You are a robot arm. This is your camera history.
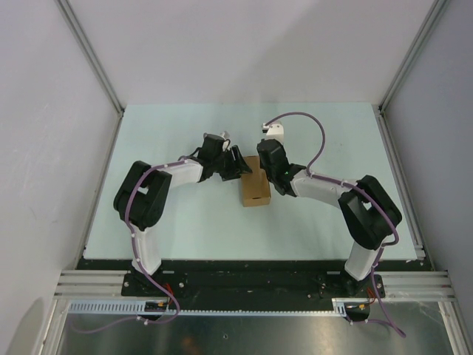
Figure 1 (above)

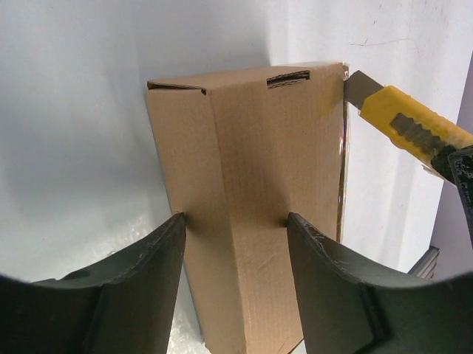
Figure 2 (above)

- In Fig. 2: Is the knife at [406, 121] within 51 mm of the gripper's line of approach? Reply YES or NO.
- NO
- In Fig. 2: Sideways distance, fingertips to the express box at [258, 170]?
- 10 mm to the right
